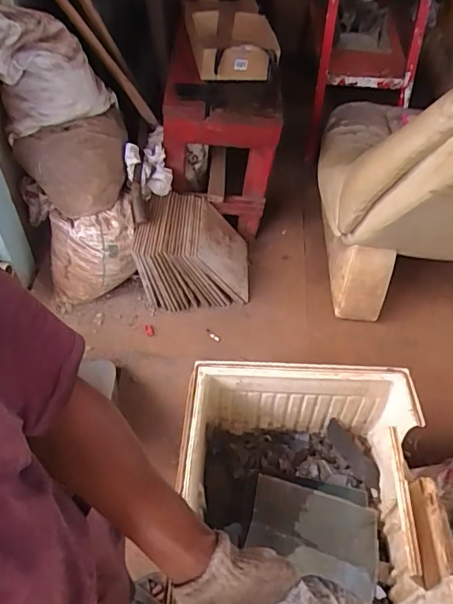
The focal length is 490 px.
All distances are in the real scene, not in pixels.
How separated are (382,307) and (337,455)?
25.34 inches

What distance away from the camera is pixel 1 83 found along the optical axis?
138.2cm

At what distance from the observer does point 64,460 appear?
1.448 ft

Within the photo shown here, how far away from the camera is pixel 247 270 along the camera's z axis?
1.875 metres

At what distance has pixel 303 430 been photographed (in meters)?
1.309

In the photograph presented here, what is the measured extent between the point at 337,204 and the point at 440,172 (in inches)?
18.63

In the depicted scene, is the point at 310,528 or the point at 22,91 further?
the point at 22,91

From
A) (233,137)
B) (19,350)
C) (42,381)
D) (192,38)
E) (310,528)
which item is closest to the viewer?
(19,350)

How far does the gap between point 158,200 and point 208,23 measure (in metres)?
0.657

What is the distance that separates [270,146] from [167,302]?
650 mm

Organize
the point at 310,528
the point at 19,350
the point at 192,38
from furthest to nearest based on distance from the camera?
the point at 192,38, the point at 310,528, the point at 19,350

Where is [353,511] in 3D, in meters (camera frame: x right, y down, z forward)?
(0.309, 0.509, 1.187)

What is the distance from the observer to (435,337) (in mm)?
1703

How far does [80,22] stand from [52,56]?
0.334 metres

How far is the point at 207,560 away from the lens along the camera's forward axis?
44.2 centimetres

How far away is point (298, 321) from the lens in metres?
1.744

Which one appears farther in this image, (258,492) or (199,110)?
(199,110)

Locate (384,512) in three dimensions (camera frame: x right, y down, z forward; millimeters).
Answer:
(384, 512, 1188)

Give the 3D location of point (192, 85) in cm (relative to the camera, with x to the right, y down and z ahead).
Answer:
(-11.9, -75.2, 169.5)

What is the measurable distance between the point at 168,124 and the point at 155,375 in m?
0.838

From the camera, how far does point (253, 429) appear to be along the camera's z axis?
1.319 meters

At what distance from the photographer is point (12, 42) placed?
4.173 feet

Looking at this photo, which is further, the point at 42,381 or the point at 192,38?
the point at 192,38
